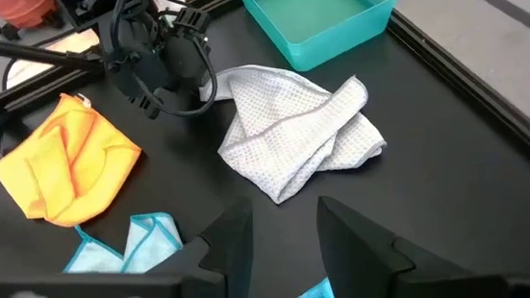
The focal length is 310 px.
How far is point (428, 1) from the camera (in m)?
1.67
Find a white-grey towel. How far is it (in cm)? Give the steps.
Position in the image: (296, 138)
Edge pixels: (218, 148), (368, 94)
Size in pixels = √((368 − 218)² + (148 − 94)²) = 159 px
Real size ≈ 22.4 cm
Distance = focal length × real size / size in pixels = 310 × 22.4 / 159 = 43.7 cm
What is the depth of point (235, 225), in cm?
7.9
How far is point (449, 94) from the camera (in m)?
0.43
